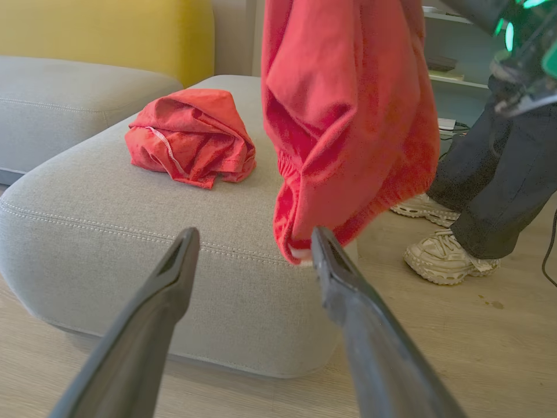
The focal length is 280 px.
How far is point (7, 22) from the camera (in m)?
1.148
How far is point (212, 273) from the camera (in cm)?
36.2
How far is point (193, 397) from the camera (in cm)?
51.2
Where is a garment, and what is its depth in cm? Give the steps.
Position in the image: (187, 140)
Endpoints: (131, 158), (244, 126)
Apparent size = √((244 - 131)² + (158 - 126)²) = 117 px
Physical size ≈ 17.3 cm
Depth = focal length · physical size / apparent size = 280 · 17.3 / 117 = 41.4 cm
